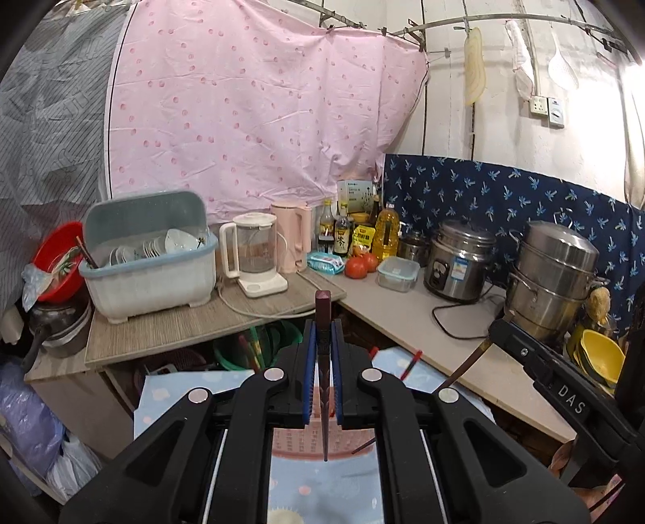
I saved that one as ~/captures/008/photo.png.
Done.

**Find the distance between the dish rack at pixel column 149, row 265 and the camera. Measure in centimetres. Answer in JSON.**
{"answer_cm": 49.2}

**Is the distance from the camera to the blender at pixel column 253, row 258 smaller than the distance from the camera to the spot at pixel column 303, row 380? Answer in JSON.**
{"answer": false}

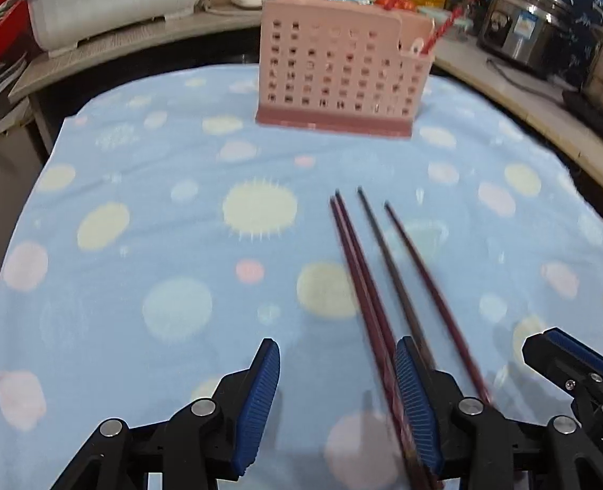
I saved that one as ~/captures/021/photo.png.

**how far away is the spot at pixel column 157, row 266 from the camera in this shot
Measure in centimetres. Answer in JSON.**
{"answer_cm": 22.2}

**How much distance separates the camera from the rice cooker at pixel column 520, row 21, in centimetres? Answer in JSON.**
{"answer_cm": 54.9}

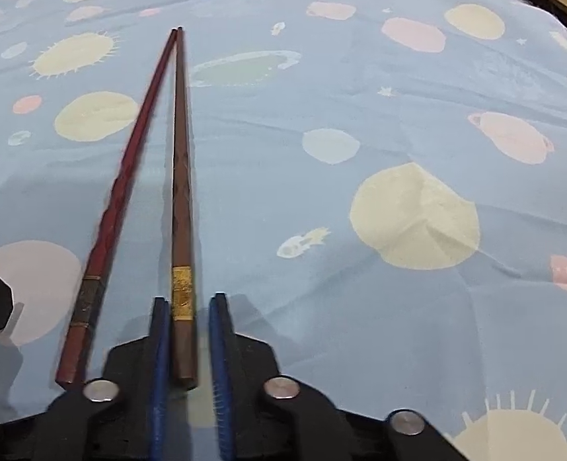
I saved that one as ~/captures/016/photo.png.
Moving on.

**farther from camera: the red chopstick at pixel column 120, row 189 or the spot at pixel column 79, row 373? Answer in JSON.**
{"answer": "red chopstick at pixel column 120, row 189"}

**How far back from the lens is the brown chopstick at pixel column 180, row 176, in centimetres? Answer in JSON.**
{"answer_cm": 16.2}

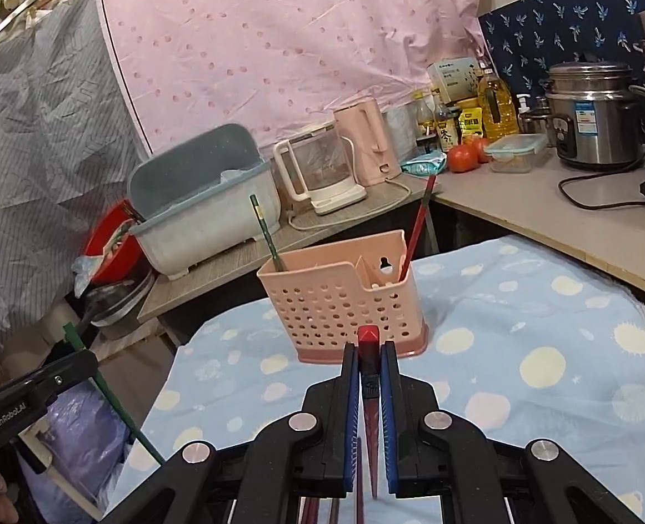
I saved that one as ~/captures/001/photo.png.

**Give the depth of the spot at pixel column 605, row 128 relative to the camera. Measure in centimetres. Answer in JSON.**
{"answer_cm": 52.6}

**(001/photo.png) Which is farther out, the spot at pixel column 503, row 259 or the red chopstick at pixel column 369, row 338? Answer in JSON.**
{"answer": "spot at pixel column 503, row 259"}

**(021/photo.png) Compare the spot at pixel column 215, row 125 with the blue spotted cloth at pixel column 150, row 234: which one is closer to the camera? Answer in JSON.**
{"answer": "blue spotted cloth at pixel column 150, row 234"}

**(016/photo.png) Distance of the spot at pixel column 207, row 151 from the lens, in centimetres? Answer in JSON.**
{"answer_cm": 17.7}

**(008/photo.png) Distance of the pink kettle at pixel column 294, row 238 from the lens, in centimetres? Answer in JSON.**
{"answer_cm": 85.0}

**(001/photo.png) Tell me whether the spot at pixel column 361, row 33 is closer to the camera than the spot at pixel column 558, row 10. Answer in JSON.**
{"answer": false}

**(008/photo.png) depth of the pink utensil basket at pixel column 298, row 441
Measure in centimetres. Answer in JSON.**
{"answer_cm": 31.2}

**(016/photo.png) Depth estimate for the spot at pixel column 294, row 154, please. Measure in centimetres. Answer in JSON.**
{"answer_cm": 17.6}

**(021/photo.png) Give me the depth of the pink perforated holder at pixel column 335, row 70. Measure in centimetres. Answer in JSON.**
{"answer_cm": 30.2}

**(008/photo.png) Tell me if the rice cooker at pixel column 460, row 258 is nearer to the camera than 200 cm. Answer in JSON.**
{"answer": true}

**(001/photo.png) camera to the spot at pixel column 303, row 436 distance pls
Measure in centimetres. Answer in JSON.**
{"answer_cm": 7.2}

